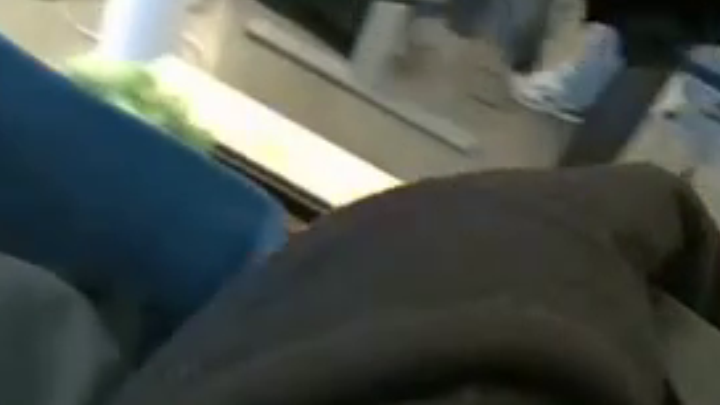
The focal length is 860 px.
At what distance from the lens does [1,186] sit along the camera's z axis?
39.7 centimetres

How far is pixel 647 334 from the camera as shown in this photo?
3.17 inches

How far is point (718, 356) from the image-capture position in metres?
0.07

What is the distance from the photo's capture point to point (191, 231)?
14.45 inches

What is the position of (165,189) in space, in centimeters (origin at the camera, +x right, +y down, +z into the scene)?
(-7.7, -0.6, 36.6)

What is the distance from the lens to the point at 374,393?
7.1 centimetres

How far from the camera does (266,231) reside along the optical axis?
1.163 feet

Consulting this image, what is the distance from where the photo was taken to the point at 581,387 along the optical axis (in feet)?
0.23

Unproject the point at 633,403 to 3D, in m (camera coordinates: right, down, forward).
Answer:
(0.023, 0.017, 0.069)

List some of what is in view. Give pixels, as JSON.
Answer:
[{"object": "black garment", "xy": [501, 303]}]

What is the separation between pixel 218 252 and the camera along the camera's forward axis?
0.36m
